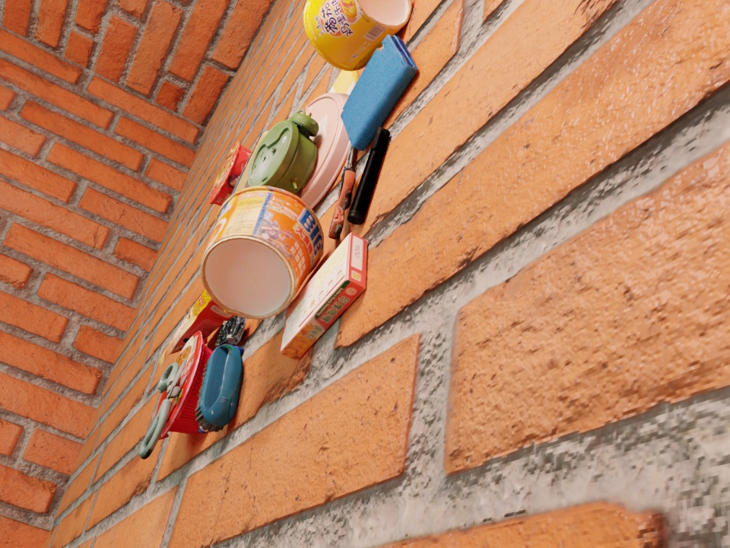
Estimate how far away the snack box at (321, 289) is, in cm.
81.5
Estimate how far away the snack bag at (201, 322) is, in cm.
127.2
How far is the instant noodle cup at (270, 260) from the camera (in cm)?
88.6
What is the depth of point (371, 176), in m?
0.844
